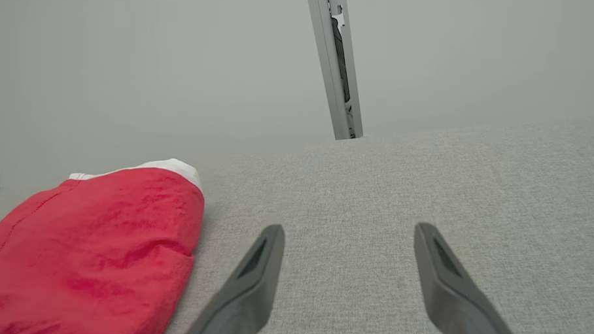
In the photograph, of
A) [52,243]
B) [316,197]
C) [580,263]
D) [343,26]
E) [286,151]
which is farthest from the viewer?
[343,26]

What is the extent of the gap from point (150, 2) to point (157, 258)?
2.013 ft

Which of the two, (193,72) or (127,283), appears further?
(193,72)

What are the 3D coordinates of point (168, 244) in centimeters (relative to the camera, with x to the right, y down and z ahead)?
(-9.3, 5.7, 24.3)

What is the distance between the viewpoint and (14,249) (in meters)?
0.231

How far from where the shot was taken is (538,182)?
0.818ft

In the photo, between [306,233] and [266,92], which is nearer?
[306,233]

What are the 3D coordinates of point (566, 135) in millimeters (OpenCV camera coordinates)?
(296, -37, 320)

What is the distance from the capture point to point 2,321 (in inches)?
7.52

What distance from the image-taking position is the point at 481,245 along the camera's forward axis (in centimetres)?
20.2

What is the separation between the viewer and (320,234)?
0.820 ft

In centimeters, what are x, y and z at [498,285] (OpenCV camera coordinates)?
(12.1, 7.1, 17.2)

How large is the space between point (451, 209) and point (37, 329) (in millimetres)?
277

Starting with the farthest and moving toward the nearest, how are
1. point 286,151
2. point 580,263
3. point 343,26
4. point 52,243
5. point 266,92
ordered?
point 266,92 → point 343,26 → point 286,151 → point 52,243 → point 580,263

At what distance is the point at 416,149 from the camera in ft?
1.171

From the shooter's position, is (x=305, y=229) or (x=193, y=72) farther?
(x=193, y=72)

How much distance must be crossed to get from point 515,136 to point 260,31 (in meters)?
0.506

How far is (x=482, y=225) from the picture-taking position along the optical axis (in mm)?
218

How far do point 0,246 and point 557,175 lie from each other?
0.436 m

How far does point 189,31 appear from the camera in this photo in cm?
69.5

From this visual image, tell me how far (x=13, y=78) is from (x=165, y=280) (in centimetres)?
85.3

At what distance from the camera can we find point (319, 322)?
0.181 metres

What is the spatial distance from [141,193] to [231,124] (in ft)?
1.711
